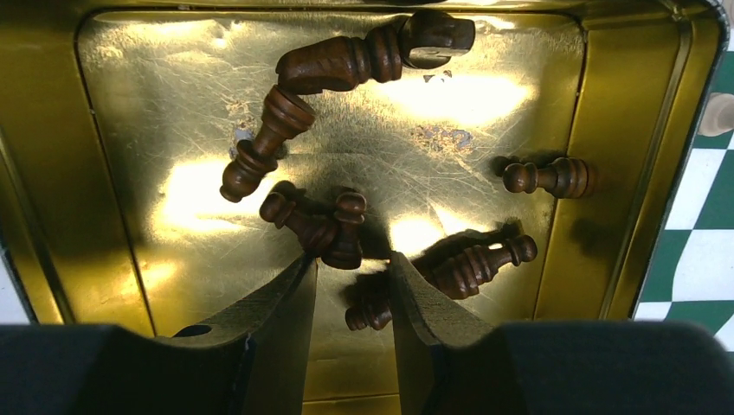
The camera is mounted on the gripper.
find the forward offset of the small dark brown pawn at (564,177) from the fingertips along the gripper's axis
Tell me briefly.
0.014 metres forward.

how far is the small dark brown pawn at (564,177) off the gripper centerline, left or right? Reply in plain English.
0.078 metres to the right to line up with the small dark brown pawn at (564,177).

